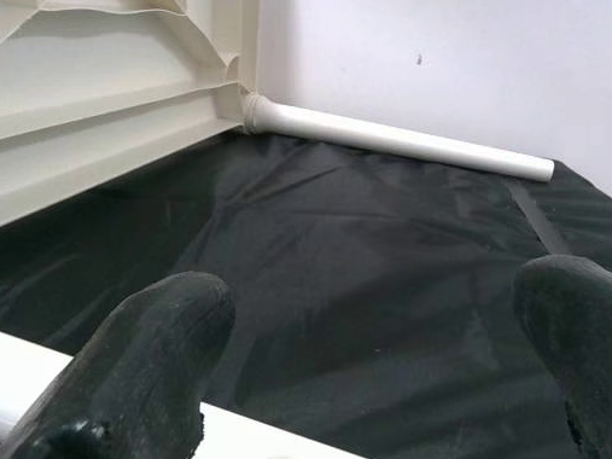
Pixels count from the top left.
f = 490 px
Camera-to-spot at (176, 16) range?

42.4 cm.

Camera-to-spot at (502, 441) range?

18.1 cm.

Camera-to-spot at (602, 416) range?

7.1 cm.

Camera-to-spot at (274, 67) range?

67.0 cm.

